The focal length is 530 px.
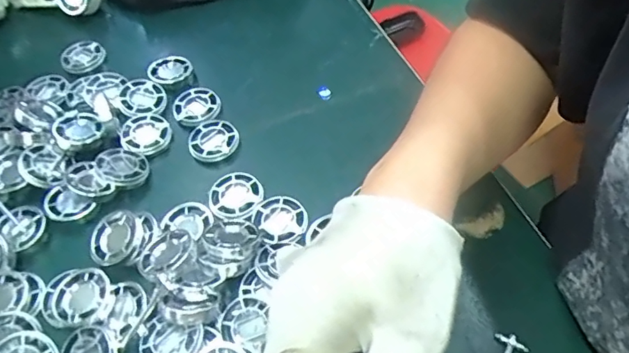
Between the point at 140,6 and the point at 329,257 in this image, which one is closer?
the point at 329,257

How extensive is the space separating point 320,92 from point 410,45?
21.01 inches

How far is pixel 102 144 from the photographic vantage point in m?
0.423

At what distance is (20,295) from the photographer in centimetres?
34.3

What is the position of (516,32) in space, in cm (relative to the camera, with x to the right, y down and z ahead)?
(14.7, -10.5, 38.1)

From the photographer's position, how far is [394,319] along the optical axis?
213 millimetres

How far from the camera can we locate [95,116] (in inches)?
16.90

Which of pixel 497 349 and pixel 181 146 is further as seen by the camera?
pixel 181 146

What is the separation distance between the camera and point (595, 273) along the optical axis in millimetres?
295

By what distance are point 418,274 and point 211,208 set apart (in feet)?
0.653

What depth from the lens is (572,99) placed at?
36.5 cm

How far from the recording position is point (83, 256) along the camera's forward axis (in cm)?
38.0

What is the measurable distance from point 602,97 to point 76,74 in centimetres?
44.0

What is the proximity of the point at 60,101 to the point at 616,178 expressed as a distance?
43.5 centimetres

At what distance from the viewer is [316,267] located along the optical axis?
0.236 metres

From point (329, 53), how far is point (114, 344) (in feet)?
0.998

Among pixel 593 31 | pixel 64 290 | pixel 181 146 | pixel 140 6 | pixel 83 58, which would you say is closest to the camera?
pixel 593 31

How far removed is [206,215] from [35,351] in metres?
0.133

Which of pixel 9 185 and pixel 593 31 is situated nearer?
pixel 593 31

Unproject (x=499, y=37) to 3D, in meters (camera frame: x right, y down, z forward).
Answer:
(0.133, -0.100, 0.378)

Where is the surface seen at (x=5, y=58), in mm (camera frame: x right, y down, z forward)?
(-324, -124, 551)

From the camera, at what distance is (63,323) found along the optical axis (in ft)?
1.078

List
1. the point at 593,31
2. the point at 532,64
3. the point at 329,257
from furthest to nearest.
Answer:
the point at 532,64, the point at 593,31, the point at 329,257
